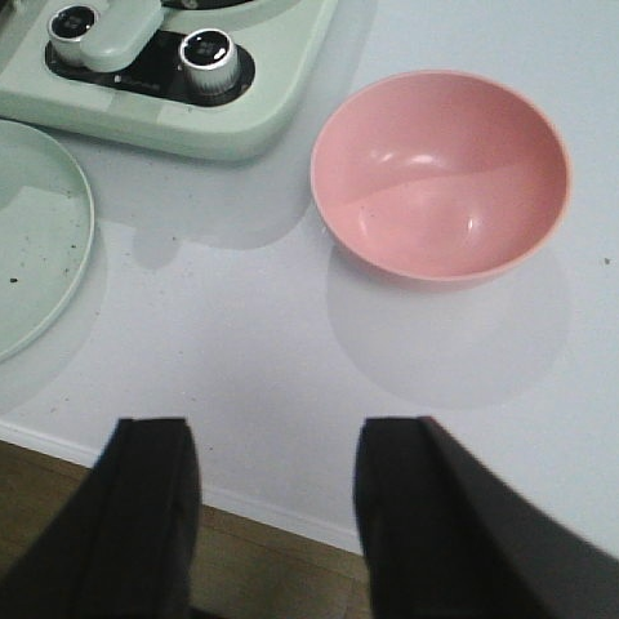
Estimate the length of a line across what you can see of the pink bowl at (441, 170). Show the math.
Physical size ≈ 13.2 cm
Edge pixels: (311, 176), (568, 176)
Size in pixels = 568 - 311 = 257 px
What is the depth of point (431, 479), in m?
0.098
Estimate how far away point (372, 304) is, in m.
0.372
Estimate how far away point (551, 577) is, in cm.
7.2
